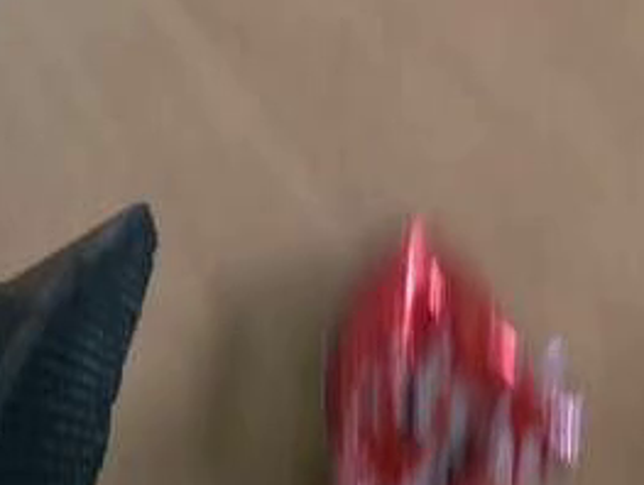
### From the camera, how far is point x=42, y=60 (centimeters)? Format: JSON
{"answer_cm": 23.5}

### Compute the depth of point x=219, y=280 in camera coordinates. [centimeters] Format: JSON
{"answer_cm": 21.5}

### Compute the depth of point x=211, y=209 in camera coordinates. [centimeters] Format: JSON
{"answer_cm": 22.1}

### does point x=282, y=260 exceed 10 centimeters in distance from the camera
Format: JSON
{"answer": true}

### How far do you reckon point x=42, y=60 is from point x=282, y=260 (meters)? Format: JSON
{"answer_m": 0.084}

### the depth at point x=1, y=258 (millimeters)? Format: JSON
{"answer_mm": 217}

